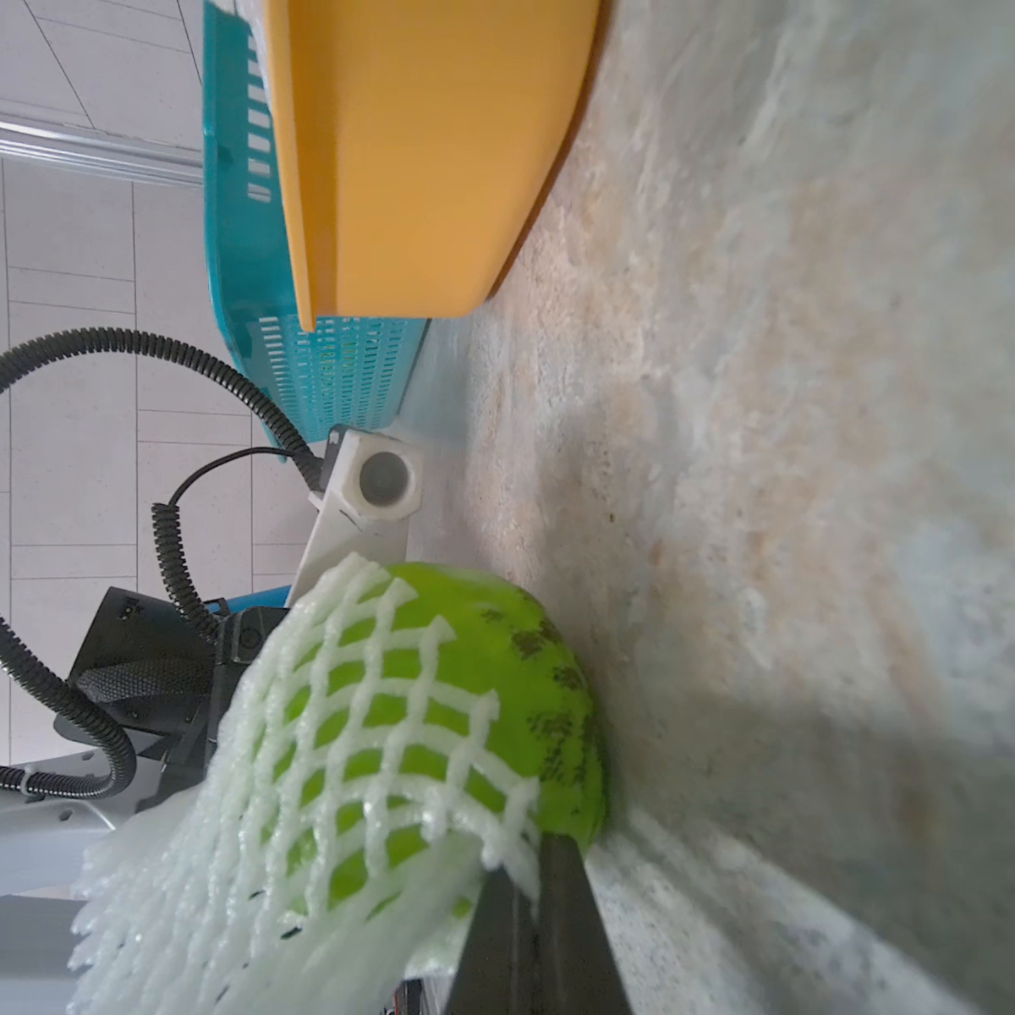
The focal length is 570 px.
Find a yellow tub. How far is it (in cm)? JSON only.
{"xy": [421, 93], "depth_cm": 11.6}
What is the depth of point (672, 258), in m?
0.100
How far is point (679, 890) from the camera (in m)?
0.100
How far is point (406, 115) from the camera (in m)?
0.119
